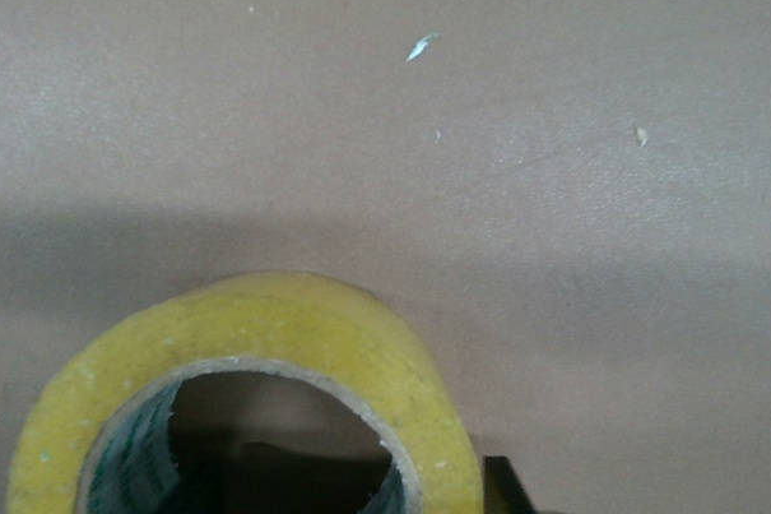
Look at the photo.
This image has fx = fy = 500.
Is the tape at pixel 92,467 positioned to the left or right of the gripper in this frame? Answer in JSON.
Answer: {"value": "left"}
